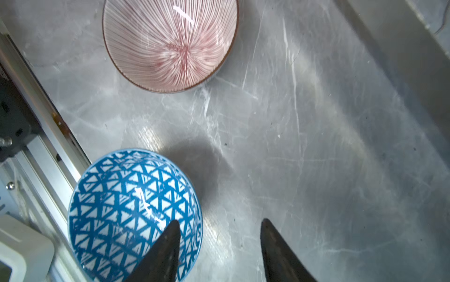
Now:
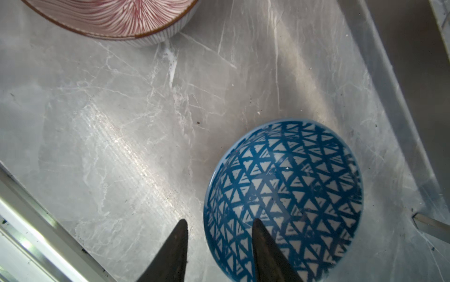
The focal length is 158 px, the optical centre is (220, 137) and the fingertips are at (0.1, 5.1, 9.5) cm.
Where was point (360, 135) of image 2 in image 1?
[395, 159]
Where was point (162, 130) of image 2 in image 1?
[197, 150]
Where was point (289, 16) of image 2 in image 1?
[306, 52]
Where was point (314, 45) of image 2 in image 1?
[333, 73]
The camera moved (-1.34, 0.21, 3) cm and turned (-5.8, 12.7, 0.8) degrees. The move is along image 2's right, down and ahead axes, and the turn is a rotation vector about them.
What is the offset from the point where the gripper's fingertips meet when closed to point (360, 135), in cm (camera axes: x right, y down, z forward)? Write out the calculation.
Same point in image 1: (395, 159)
Lens distortion: small
Corrected for the turn = (395, 159) rotated by (5.8, -12.7, -0.8) degrees = (331, 139)
Parallax in x = 331 - 360 = -29 px
Pixels from centre = 331 - 220 = 111 px
Depth = (focal length * move right - pixels from centre * move ahead) / parallax = (158 * (-1.34) - 111 * 3) / (-29) = (-211.72 - 333) / (-29) = -544.72 / (-29) = 18.8 cm
Right of the camera = (x - centre x) * depth / focal length = (360 - 220) * 18.8 / 158 = 16.7 cm
Down from the camera = (y - centre y) * depth / focal length = (135 - 137) * 18.8 / 158 = -0.2 cm
Offset = (right, down, depth) - fingertips = (16.7, -0.2, 18.8) - (0.1, 5.1, 9.5) = (16.6, -5.3, 9.3) cm
Between the fingers? no
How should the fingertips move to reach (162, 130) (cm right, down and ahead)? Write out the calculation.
Same point in image 1: (197, 150)
Lens distortion: small
Corrected for the turn = (197, 150) rotated by (5.8, -12.7, -0.8) degrees = (160, 135)
Parallax in y = 135 - 130 = 5 px, too small to triangulate
Depth by eye ~ 14.6 cm
Right of the camera = (x - centre x) * depth / focal length = (162 - 220) * 14.6 / 158 = -5.4 cm
Down from the camera = (y - centre y) * depth / focal length = (130 - 137) * 14.6 / 158 = -0.6 cm
Offset = (right, down, depth) - fingertips = (-5.4, -0.6, 14.6) - (0.1, 5.1, 9.5) = (-5.5, -5.7, 5.1) cm
Between the fingers? no
